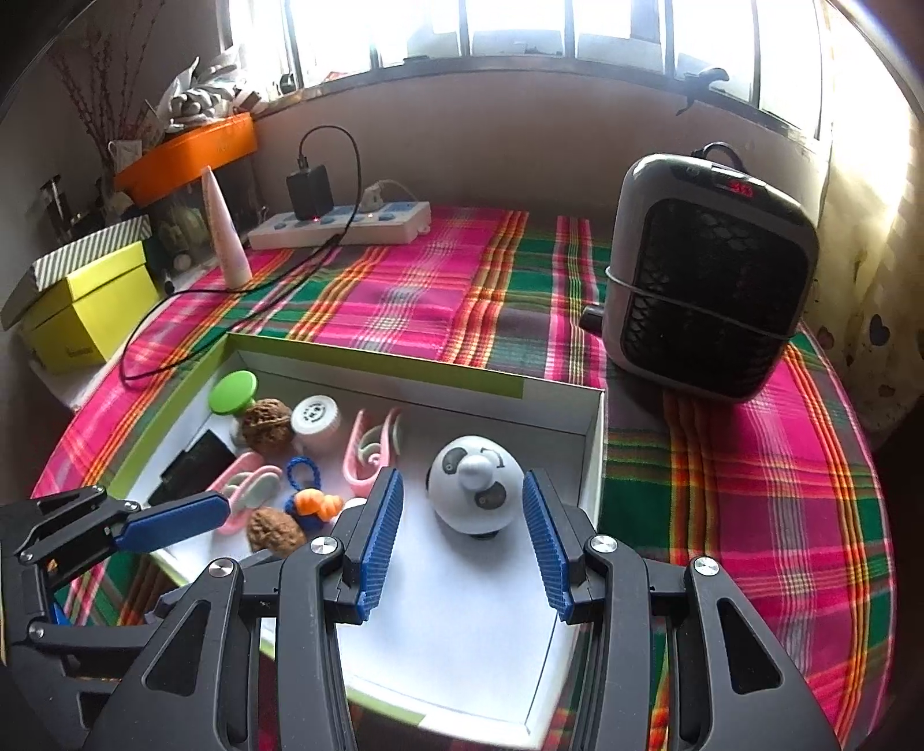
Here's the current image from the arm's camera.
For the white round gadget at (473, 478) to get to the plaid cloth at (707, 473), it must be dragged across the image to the right.
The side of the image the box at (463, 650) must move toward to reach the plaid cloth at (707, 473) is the right.
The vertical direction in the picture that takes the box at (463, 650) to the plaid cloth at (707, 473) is up.
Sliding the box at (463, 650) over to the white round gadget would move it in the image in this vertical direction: up.
